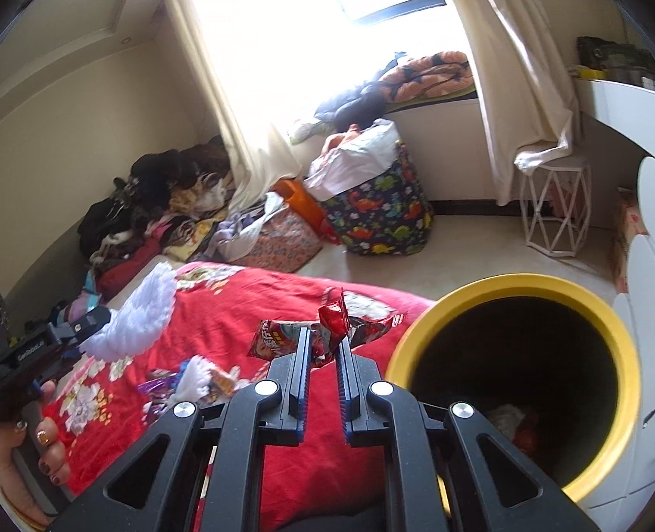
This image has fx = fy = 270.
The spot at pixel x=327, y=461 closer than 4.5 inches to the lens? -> Nope
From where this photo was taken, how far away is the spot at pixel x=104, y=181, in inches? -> 64.4
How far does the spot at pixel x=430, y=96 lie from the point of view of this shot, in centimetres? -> 103.0
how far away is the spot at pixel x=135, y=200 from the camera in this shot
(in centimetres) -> 142.5
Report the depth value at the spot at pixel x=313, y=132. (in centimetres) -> 157.2
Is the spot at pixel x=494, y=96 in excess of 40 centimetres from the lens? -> Yep
